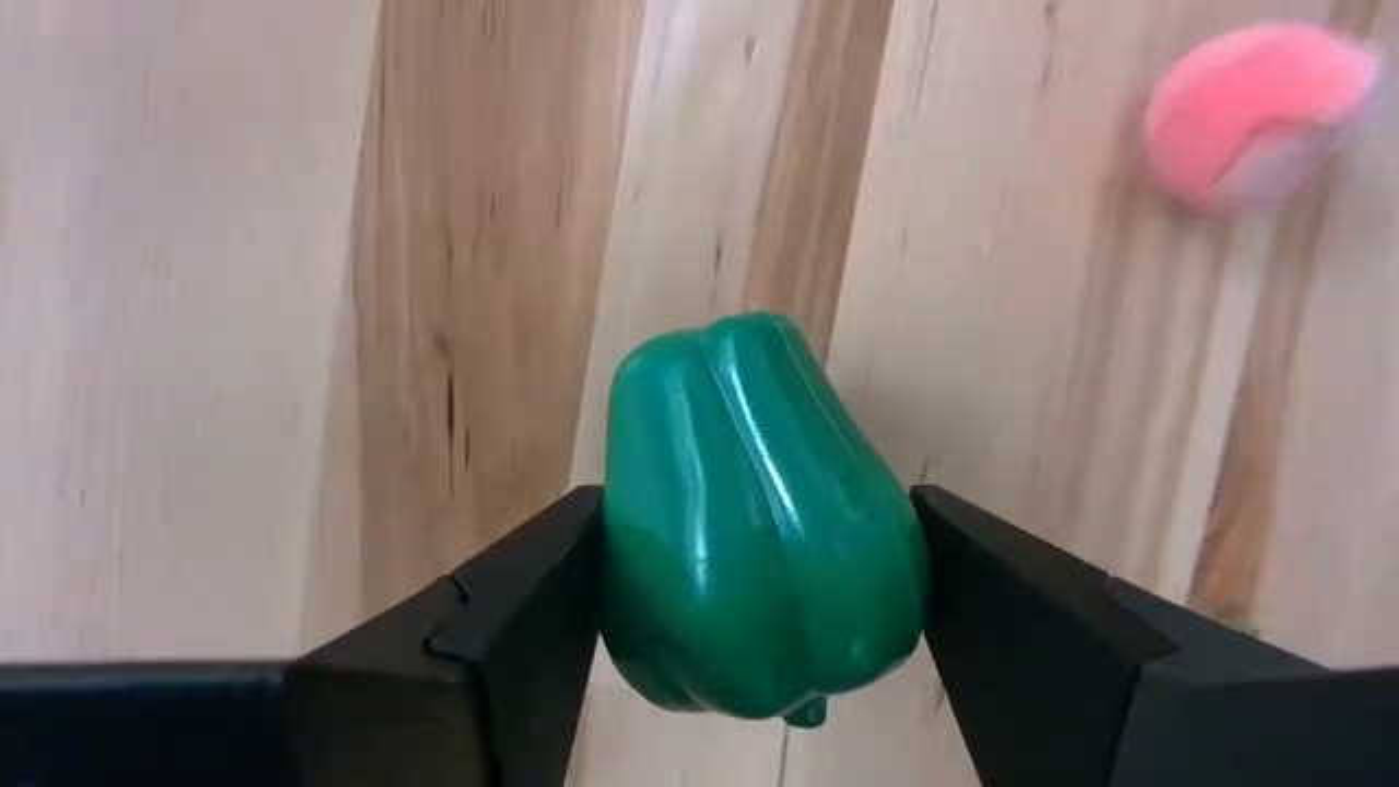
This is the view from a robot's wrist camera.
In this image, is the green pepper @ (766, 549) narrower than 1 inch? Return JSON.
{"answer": false}
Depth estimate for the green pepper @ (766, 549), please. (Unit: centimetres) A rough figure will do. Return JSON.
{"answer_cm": 9}
